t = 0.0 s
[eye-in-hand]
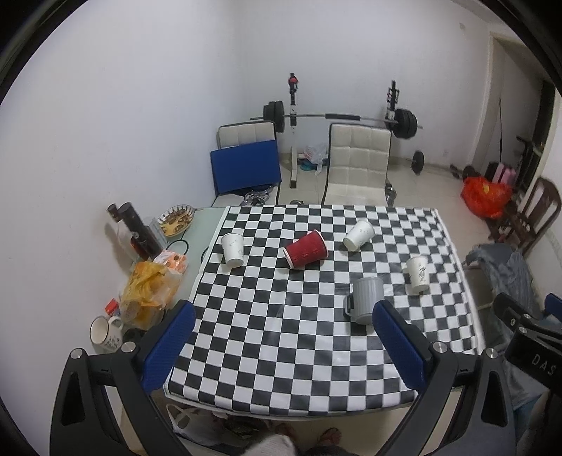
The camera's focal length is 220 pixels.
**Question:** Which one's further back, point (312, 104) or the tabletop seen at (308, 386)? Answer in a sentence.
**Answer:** Comparing how far point (312, 104) and the tabletop seen at (308, 386) are from the camera, the farther is point (312, 104).

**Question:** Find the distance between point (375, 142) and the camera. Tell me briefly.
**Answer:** Measured from the camera, point (375, 142) is 1.15 meters away.

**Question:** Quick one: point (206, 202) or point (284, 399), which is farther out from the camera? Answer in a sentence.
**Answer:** Between point (284, 399) and point (206, 202), the object deeper in the scene is point (206, 202).

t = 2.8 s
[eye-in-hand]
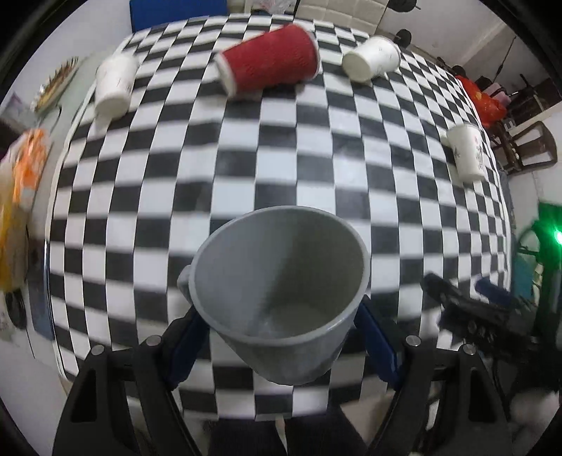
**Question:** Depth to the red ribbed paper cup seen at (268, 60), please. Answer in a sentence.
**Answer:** The red ribbed paper cup seen at (268, 60) has a depth from the camera of 0.18 meters.

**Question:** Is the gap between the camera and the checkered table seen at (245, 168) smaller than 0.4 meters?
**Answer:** Yes.

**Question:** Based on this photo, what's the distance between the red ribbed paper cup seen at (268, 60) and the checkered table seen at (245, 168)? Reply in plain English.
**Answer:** Straight-line distance, the red ribbed paper cup seen at (268, 60) to the checkered table seen at (245, 168): 0.13 meters.

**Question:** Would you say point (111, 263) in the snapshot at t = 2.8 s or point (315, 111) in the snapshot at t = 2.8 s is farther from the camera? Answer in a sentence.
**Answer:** Of point (111, 263) in the snapshot at t = 2.8 s and point (315, 111) in the snapshot at t = 2.8 s, the camera is farther from point (315, 111) in the snapshot at t = 2.8 s.

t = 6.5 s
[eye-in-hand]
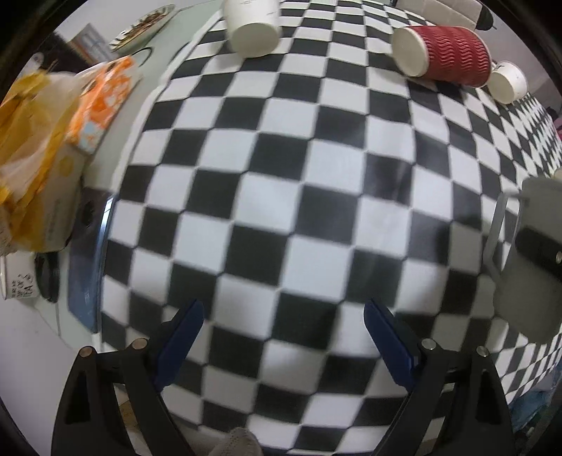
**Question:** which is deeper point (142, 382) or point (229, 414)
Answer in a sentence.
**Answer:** Comparing point (142, 382) with point (229, 414), the object at greater depth is point (229, 414).

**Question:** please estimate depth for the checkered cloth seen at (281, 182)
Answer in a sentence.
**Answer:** As far as I can tell, the checkered cloth seen at (281, 182) is 0.15 meters from the camera.

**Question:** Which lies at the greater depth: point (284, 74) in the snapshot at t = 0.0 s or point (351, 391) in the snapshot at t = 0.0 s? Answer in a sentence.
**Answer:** Between point (351, 391) in the snapshot at t = 0.0 s and point (284, 74) in the snapshot at t = 0.0 s, the one that lies farther from the camera is point (284, 74) in the snapshot at t = 0.0 s.

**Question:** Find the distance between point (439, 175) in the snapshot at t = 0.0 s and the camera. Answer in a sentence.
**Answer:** Point (439, 175) in the snapshot at t = 0.0 s has a depth from the camera of 2.22 meters.

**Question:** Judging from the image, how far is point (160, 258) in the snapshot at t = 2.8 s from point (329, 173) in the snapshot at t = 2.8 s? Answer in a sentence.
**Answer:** The distance from point (160, 258) in the snapshot at t = 2.8 s to point (329, 173) in the snapshot at t = 2.8 s is 0.21 meters.

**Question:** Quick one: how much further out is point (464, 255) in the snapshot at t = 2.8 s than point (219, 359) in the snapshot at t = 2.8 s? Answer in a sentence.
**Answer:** The camera's distance to point (464, 255) in the snapshot at t = 2.8 s is greater than its distance to point (219, 359) in the snapshot at t = 2.8 s by 0.06 meters.

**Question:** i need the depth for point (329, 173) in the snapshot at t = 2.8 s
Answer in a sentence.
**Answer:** Point (329, 173) in the snapshot at t = 2.8 s lies at roughly 0.23 meters from the camera.

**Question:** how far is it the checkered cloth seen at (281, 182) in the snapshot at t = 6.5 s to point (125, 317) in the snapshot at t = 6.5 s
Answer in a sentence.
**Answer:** The vector from the checkered cloth seen at (281, 182) in the snapshot at t = 6.5 s to point (125, 317) in the snapshot at t = 6.5 s has a length of 0.18 meters.

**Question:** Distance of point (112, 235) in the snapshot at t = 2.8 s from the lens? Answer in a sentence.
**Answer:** Point (112, 235) in the snapshot at t = 2.8 s lies at roughly 0.19 meters from the camera.

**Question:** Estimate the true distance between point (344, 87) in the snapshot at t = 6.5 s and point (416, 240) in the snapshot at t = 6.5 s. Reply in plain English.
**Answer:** Straight-line distance, point (344, 87) in the snapshot at t = 6.5 s to point (416, 240) in the snapshot at t = 6.5 s: 0.15 meters.

